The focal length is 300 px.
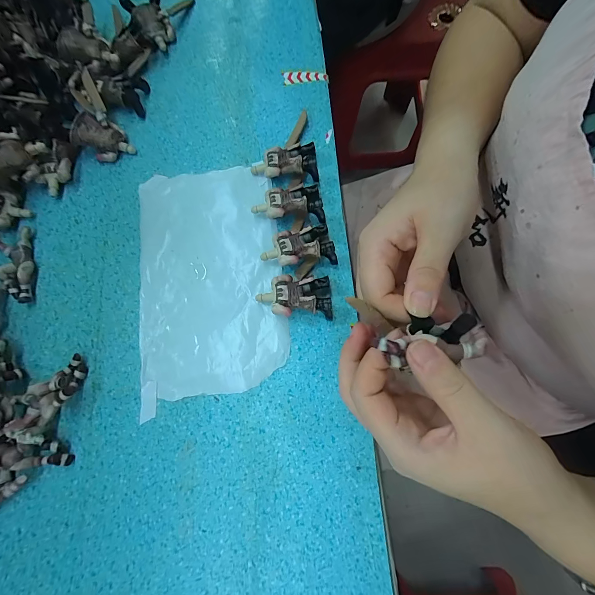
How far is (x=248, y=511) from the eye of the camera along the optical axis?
21.6cm

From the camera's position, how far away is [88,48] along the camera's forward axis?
0.264 meters

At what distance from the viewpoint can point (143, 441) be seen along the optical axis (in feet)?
0.741

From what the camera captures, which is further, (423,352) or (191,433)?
(191,433)

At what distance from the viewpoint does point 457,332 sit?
172 millimetres

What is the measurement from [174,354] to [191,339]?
0.017 metres

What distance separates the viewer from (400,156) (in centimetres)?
96.2

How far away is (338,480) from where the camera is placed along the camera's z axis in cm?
22.3

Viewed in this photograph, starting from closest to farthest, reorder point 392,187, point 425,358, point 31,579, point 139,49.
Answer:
point 425,358 < point 31,579 < point 139,49 < point 392,187

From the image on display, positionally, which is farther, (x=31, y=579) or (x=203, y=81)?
(x=203, y=81)

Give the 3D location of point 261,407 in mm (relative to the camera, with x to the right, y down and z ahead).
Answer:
(-28, 85, 232)

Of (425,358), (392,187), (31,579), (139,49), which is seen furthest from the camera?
(392,187)

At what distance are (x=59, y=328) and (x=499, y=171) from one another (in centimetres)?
35.6

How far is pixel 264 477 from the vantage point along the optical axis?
0.727ft

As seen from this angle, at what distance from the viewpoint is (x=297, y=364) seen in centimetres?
24.3

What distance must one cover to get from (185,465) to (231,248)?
174 mm

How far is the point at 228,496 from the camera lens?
21.9 centimetres

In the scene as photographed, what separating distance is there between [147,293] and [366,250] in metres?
0.182

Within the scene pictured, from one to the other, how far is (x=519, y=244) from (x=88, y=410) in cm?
33.1

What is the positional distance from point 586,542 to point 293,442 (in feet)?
0.539

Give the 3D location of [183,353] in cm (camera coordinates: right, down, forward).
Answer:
(-9.1, 4.4, 24.0)

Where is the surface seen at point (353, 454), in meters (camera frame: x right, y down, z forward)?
(0.042, 0.119, 0.228)

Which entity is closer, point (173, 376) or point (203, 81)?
point (173, 376)
